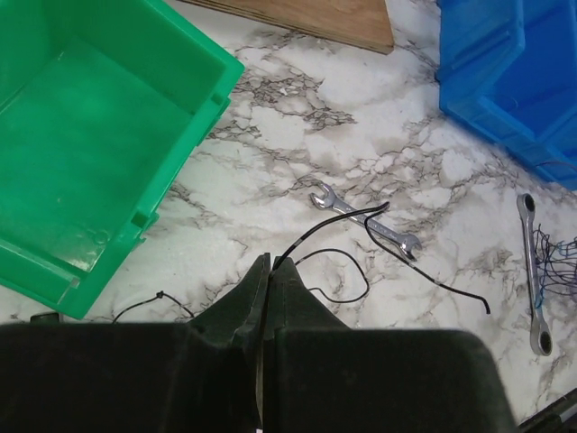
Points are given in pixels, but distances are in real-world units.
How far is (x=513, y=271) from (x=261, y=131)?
407 millimetres

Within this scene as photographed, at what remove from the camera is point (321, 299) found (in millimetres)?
321

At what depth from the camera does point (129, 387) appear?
0.098 feet

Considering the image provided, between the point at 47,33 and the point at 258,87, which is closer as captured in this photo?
the point at 47,33

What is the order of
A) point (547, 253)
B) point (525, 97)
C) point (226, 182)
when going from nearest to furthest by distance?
point (226, 182)
point (525, 97)
point (547, 253)

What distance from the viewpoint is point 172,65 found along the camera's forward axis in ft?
0.791

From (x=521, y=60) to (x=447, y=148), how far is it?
0.698ft

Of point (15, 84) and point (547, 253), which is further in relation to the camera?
point (547, 253)

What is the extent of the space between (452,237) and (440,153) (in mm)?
109

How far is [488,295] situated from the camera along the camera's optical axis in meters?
0.449

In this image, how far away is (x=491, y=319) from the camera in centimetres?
44.4

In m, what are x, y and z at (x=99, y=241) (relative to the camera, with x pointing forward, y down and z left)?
(0.236, 0.014, 0.129)

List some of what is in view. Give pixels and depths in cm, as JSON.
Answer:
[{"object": "green bin", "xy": [90, 153], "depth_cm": 24.3}]

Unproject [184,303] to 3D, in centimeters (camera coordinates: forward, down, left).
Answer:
(26.0, 6.1, 7.9)

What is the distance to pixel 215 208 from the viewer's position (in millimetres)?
286

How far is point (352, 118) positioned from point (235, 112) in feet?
0.454

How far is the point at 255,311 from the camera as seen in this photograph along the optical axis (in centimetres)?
8.7

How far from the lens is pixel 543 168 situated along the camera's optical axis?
53.5 centimetres
